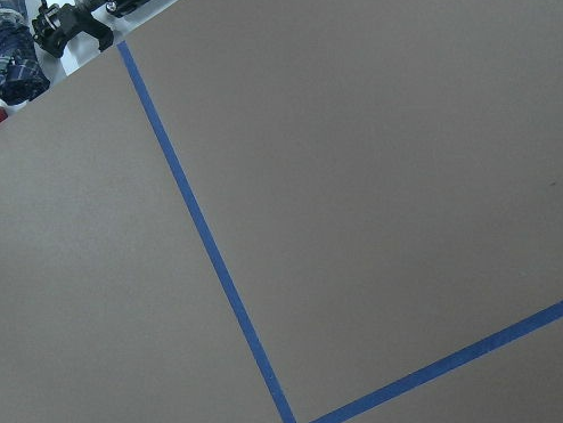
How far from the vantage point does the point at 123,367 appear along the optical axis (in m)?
0.46

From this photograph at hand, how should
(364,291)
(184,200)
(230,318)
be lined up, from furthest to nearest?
(184,200) > (230,318) > (364,291)

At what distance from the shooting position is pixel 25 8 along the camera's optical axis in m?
0.69

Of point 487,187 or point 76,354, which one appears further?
point 76,354

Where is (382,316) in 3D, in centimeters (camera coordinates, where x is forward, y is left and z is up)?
(40.4, -7.8, -8.1)

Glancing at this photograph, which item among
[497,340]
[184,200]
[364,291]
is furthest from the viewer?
[184,200]

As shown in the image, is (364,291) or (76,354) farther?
(76,354)

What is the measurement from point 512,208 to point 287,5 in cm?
26.0

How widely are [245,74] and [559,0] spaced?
0.844 feet

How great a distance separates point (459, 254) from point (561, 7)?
0.20 meters

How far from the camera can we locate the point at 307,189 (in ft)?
1.45

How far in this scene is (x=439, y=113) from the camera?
16.53 inches

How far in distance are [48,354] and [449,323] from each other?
357mm

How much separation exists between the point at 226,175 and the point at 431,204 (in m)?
0.18

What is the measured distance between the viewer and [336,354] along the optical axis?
409 millimetres

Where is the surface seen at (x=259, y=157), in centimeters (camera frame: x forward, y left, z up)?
(46.0, 1.9, 4.6)

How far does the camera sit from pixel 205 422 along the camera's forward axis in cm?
43.1

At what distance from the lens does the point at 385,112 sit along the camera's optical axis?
1.421 ft

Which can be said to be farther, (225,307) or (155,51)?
(155,51)

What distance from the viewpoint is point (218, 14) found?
1.635 ft

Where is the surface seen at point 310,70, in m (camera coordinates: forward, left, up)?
(0.460, -0.025, 0.121)

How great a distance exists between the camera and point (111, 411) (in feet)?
1.50

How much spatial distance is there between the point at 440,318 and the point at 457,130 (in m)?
0.15
